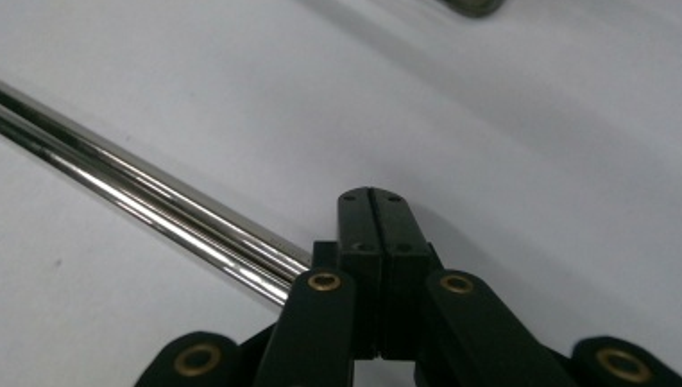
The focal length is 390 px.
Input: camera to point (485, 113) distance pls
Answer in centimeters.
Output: 12 cm
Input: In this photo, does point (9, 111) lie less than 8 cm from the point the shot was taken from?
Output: No
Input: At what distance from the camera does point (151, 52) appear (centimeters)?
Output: 13 cm
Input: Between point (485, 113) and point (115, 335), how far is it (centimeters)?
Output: 12 cm
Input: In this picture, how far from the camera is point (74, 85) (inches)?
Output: 5 in
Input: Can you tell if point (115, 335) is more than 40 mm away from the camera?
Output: Yes
